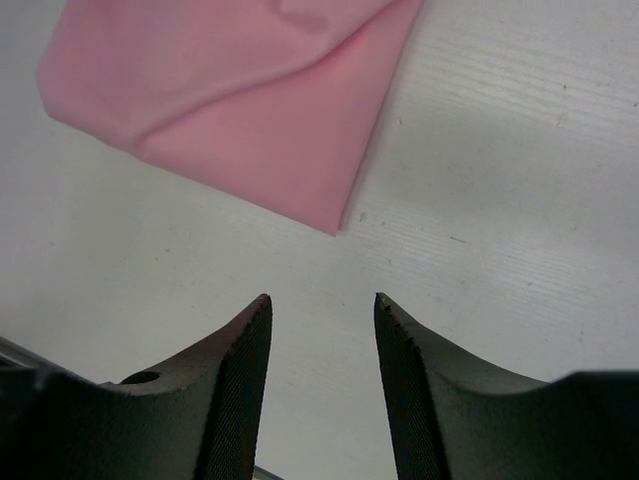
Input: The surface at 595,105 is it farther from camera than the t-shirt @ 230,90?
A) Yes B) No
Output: B)
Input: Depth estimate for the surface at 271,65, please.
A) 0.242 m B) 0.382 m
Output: A)
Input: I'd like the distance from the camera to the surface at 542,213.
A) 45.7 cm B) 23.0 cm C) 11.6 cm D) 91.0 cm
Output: B)
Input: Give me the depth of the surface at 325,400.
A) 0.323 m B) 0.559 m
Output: A)
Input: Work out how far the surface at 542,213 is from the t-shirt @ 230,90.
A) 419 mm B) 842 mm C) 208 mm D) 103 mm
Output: C)
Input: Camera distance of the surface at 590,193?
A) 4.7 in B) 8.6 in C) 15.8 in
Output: B)
